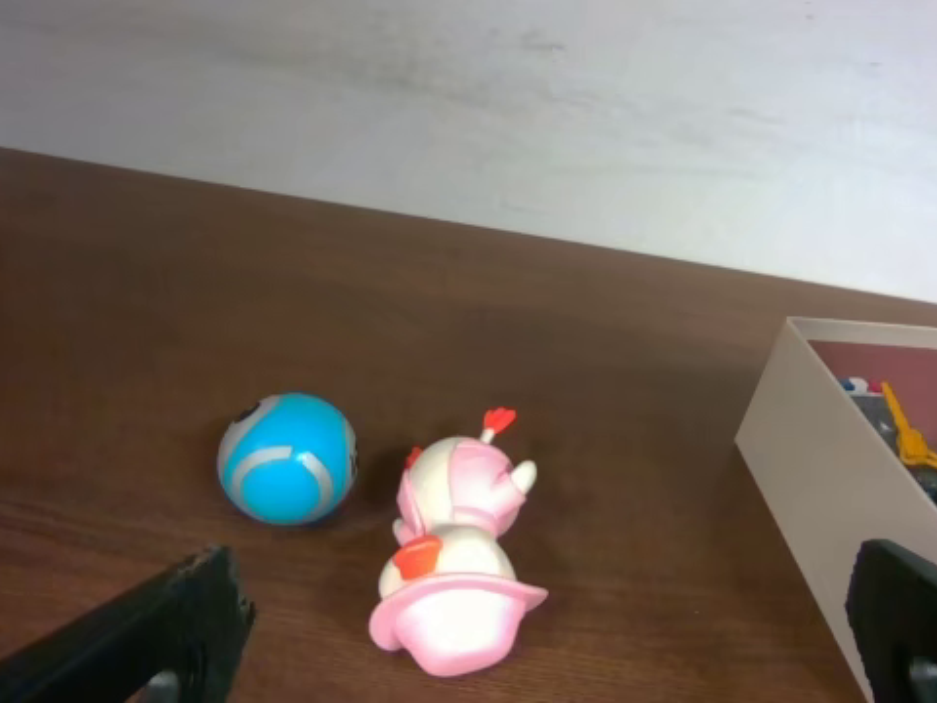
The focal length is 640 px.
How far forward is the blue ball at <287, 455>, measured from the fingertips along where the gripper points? 0.147 meters.
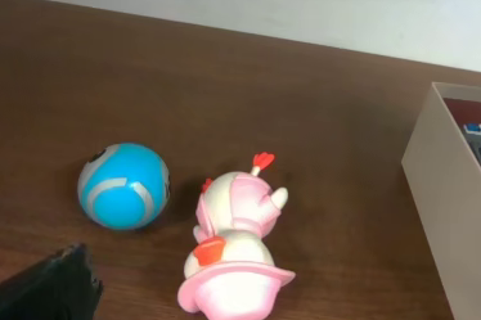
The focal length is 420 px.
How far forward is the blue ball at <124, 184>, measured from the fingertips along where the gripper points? 0.147 meters.
